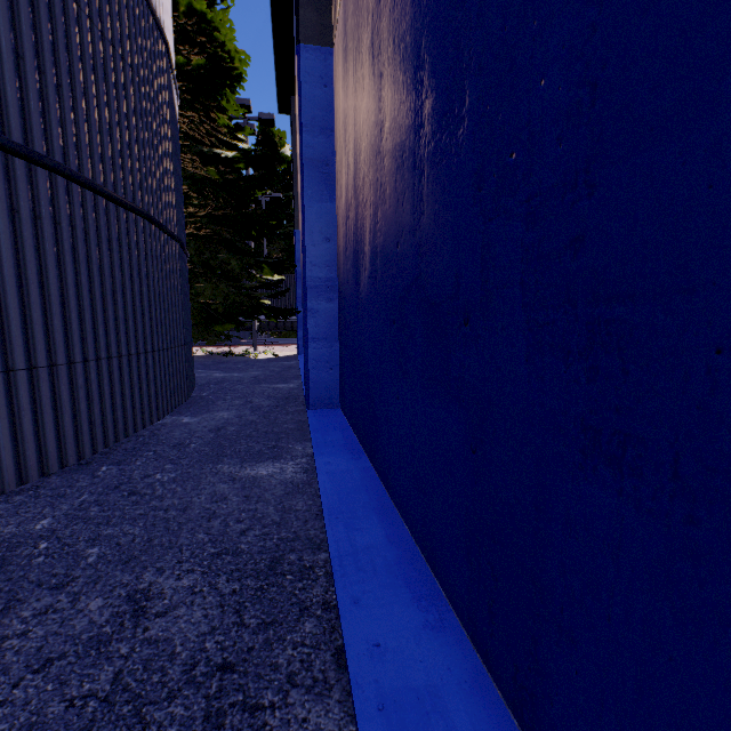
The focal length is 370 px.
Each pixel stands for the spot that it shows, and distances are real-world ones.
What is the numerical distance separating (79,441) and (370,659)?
3.63 meters

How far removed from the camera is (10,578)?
1.95 meters

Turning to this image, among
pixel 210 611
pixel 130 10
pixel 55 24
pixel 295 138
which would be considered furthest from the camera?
pixel 295 138

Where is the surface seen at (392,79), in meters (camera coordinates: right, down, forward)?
(0.17, -1.80, 2.30)

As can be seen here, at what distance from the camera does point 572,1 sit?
33.6 inches

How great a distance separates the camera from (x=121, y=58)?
438 centimetres

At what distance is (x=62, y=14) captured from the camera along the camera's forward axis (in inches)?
136

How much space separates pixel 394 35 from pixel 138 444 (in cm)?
440

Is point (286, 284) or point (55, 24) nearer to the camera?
point (55, 24)

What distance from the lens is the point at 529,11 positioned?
1004 millimetres

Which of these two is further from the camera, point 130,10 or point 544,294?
point 130,10

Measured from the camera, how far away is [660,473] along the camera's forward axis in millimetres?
682

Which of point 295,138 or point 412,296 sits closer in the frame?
point 412,296

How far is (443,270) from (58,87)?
427cm

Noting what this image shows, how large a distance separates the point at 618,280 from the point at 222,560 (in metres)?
2.28

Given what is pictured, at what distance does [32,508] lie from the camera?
8.84 ft

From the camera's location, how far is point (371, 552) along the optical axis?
2.07 m

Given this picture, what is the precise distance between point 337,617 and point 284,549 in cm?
61

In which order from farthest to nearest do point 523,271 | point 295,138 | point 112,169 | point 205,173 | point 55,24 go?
point 295,138
point 205,173
point 112,169
point 55,24
point 523,271

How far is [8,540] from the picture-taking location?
2293 millimetres

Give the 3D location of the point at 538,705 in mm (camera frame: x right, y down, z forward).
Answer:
(503, 987, 1062)

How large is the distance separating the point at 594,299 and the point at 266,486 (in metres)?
2.83

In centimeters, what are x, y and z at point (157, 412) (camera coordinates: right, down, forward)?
(-289, 66, 506)
